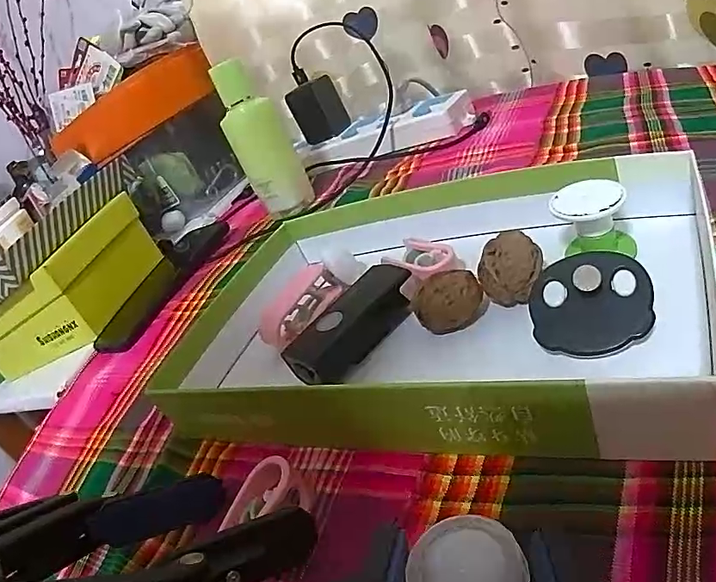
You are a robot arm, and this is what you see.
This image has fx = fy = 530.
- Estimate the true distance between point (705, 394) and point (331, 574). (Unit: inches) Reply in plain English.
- The Euclidean distance from point (705, 394) to point (331, 574) measures 4.9 in.
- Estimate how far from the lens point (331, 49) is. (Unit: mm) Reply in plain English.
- Point (331, 49) sits 644 mm from the camera.
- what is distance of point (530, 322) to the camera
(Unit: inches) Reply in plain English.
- From the viewpoint of this photo, point (530, 322) is 8.1 in away.
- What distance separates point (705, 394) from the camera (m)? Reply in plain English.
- Point (705, 394) appears at a camera distance of 0.108 m.
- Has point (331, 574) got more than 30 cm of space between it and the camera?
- No
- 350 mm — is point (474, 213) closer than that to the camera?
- Yes
